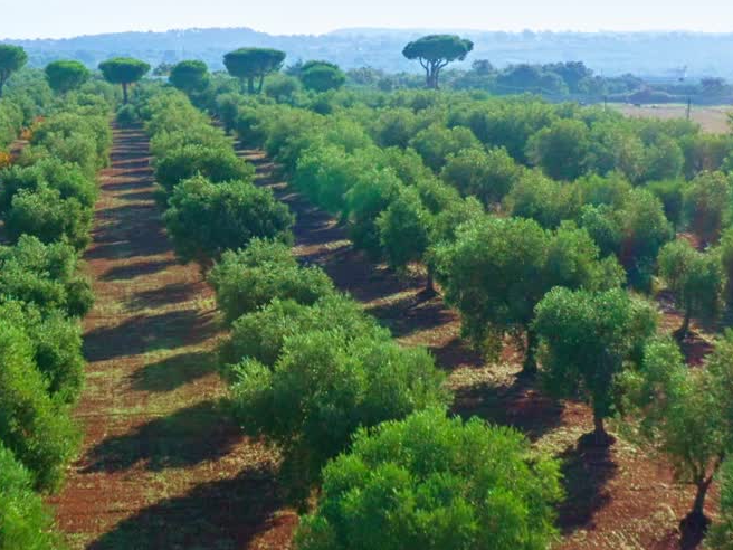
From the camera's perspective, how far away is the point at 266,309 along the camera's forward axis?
1403 inches

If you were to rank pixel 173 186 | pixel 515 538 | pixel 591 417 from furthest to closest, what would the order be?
1. pixel 173 186
2. pixel 591 417
3. pixel 515 538

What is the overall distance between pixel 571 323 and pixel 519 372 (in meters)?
10.5

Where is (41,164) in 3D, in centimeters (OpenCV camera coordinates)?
(-2745, -930, 6503)

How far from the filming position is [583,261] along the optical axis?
43020 millimetres

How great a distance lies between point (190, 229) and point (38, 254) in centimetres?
1377

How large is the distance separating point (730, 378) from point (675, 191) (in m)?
41.7

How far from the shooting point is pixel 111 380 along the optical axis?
42.7 metres

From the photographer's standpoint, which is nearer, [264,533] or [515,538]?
[515,538]

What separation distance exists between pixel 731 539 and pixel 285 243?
3646cm

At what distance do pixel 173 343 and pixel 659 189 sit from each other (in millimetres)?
41386

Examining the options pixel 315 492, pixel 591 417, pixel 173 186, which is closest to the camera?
pixel 315 492

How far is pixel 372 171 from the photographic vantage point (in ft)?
213

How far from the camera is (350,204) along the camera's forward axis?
210 ft

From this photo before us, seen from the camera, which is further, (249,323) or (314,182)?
(314,182)

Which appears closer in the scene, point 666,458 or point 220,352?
point 666,458

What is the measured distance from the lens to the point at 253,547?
28.5m

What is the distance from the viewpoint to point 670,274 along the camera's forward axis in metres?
50.3

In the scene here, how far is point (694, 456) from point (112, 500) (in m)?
21.3

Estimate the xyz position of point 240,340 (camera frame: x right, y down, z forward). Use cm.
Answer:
(-552, 285, 3467)

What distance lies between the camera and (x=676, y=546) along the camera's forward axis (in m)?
30.1

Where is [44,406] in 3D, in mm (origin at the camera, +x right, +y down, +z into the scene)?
(-10905, 4452, 26190)

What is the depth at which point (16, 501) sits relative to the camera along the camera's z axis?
19.7m
